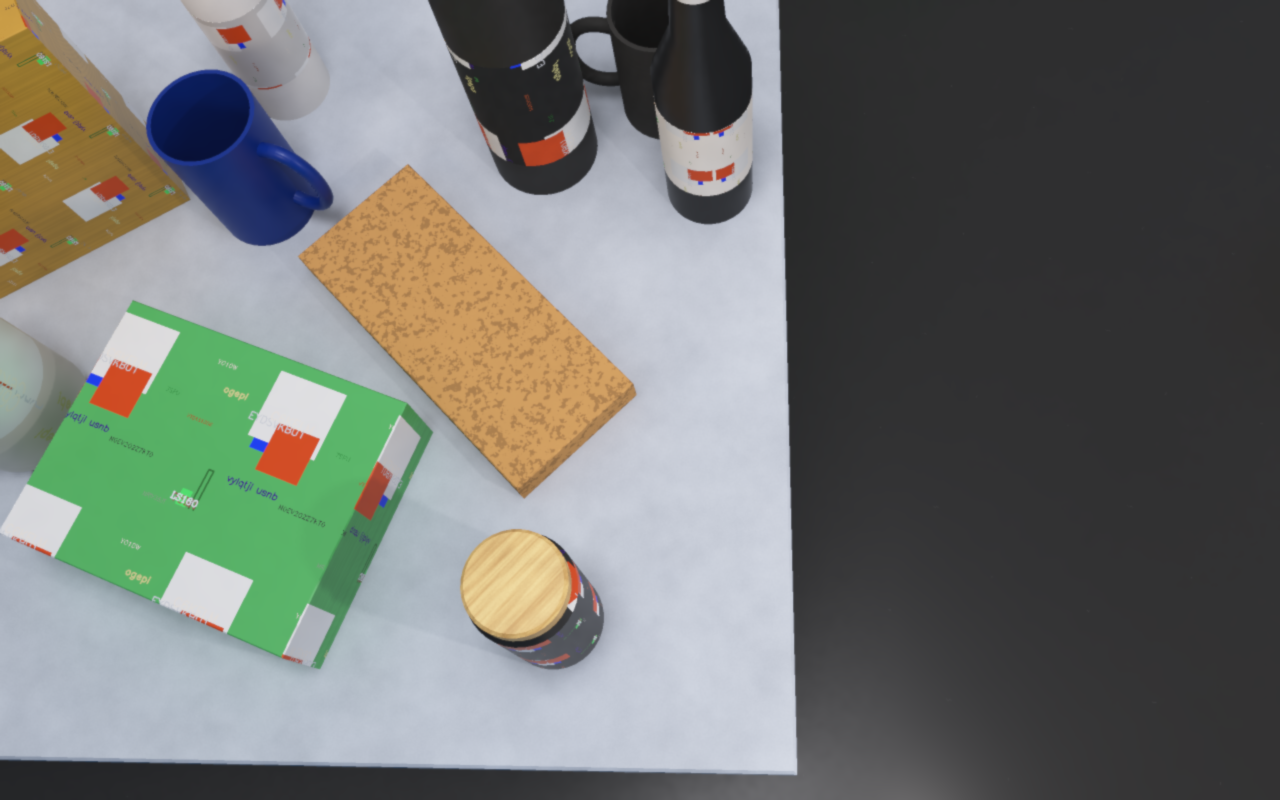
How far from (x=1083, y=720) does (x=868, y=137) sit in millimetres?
788

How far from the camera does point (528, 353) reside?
0.743 metres

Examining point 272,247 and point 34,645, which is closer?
point 34,645

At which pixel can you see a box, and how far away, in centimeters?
[469, 329], 75.3 centimeters

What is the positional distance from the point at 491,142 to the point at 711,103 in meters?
0.178

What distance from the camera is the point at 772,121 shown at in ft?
2.659

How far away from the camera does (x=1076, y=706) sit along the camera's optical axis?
1.279 metres

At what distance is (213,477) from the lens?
0.695 metres

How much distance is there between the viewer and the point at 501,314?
754 mm

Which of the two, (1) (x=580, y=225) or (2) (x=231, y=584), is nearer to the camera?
(2) (x=231, y=584)

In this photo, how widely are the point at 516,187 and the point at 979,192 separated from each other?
2.897 ft

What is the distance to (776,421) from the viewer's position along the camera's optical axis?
0.737 meters

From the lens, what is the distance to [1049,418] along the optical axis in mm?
1390

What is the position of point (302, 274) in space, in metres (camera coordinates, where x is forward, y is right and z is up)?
(0.806, -0.240, 0.089)

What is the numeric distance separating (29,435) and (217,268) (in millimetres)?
169

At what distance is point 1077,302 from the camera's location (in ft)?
4.712

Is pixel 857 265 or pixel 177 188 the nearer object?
pixel 177 188

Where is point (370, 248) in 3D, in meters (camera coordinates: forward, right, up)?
(0.780, -0.185, 0.104)
